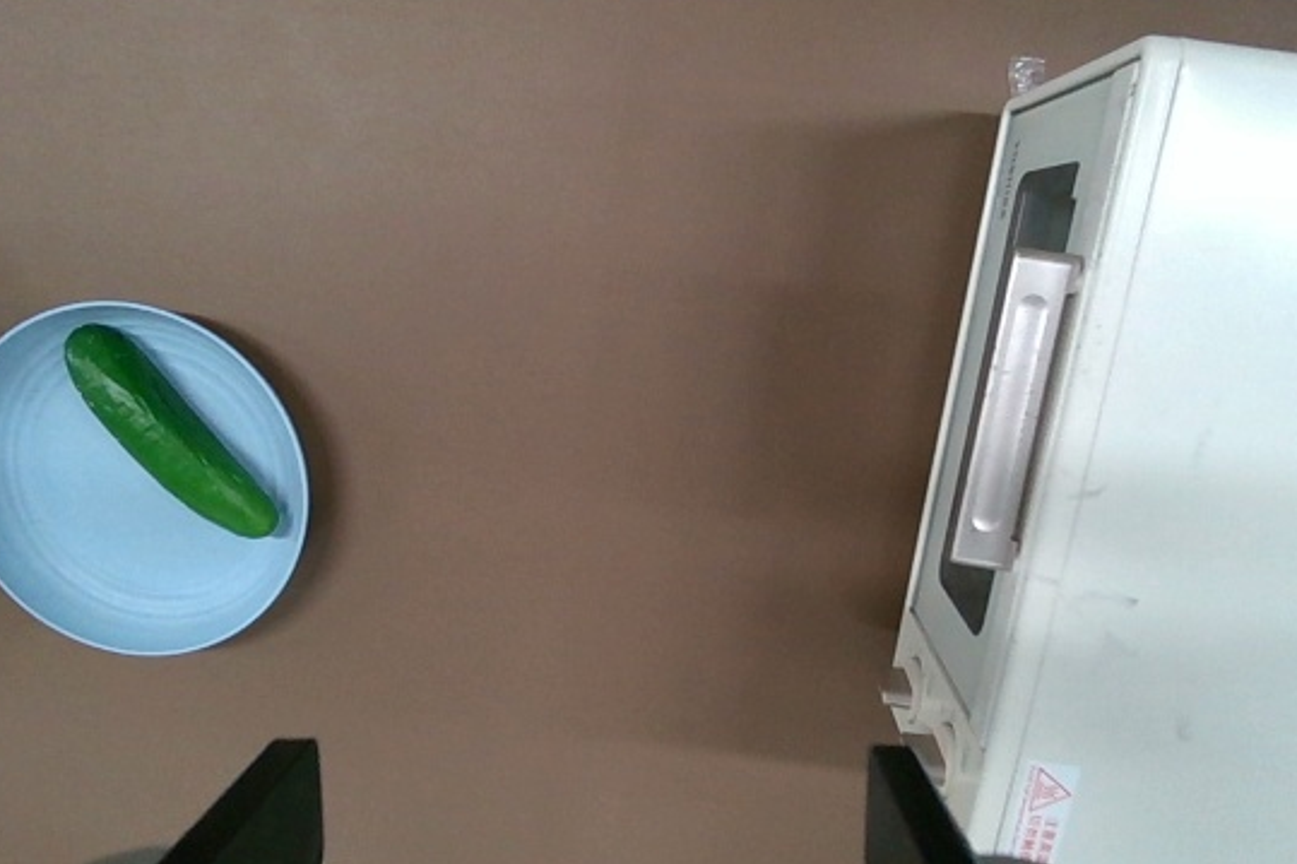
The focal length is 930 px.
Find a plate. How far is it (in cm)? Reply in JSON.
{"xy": [73, 528], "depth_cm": 59.4}
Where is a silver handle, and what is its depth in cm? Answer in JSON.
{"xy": [1040, 280], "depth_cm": 36.6}
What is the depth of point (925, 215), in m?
0.548
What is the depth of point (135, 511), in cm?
59.1
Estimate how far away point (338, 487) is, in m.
0.591
